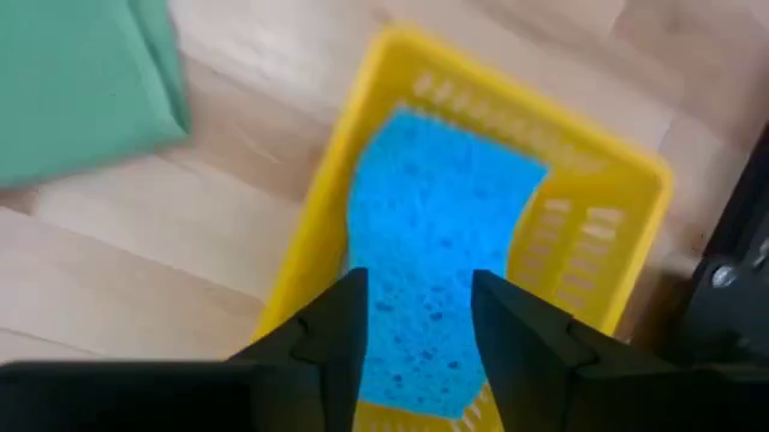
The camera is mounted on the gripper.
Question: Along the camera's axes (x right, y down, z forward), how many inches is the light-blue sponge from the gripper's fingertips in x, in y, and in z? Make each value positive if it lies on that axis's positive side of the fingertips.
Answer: (0.4, -1.2, 0.8)

